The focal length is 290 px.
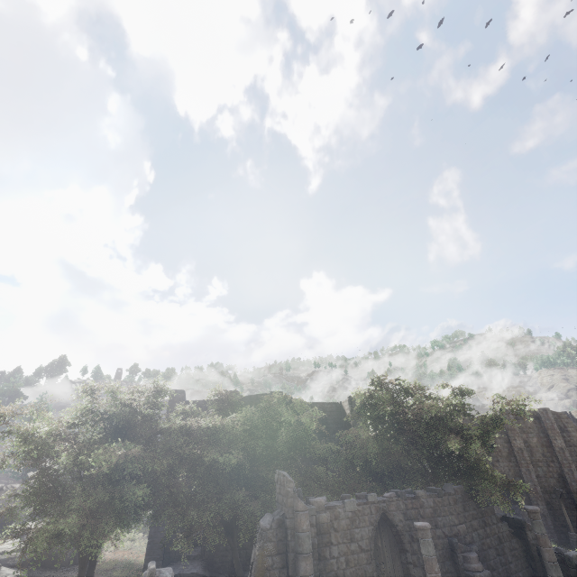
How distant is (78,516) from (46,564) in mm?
17046

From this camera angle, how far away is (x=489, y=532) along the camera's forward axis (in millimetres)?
15352

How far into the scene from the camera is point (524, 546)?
15836 millimetres

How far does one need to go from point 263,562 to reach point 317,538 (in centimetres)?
246

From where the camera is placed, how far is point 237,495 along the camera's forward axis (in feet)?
46.8

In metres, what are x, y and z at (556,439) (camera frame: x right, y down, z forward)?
(30.16, 16.98, 32.44)

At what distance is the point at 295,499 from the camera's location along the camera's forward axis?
1218cm

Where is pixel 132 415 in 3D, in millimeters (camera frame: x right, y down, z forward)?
(-7905, 6438, 14664)

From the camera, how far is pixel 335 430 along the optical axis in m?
36.2

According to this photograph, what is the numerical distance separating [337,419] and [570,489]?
24.7m

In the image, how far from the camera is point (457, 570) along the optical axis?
45.1 feet

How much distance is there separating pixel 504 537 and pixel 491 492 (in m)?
2.09

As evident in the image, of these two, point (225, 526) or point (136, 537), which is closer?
point (225, 526)

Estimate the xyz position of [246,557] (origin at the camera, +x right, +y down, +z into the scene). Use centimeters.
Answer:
(-324, 2078, 2228)

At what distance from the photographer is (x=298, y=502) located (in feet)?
39.6

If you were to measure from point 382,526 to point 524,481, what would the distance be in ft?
94.6

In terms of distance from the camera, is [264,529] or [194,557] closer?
[264,529]

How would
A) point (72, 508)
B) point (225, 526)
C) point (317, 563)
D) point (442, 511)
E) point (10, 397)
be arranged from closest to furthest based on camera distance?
point (72, 508) < point (317, 563) < point (442, 511) < point (225, 526) < point (10, 397)

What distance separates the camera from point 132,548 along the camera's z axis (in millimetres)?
25562

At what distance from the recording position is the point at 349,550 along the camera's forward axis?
12500 mm

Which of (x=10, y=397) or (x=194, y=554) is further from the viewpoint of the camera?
(x=10, y=397)

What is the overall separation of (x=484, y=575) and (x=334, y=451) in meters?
9.33

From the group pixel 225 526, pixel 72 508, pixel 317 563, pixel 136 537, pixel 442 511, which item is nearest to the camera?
pixel 72 508
